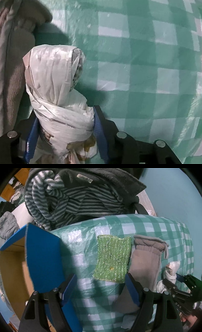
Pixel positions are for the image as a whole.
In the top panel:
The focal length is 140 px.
Relative to the camera, the checked tablecloth @ (149,55) sits at a depth of 150 mm.
Comparing the spot at (76,34) with the spot at (74,122), the object at greater depth is the spot at (76,34).
The spot at (65,127) and the spot at (48,55) sit about 53 mm from each other.
Out of the spot at (5,116) and the spot at (66,50), the one further from the camera is the spot at (5,116).
The spot at (48,55) sits 82 mm from the camera.
Along the camera's viewing axis, the spot at (56,104) is 94 mm out.
The camera is separated from the spot at (65,127) by 94 mm.
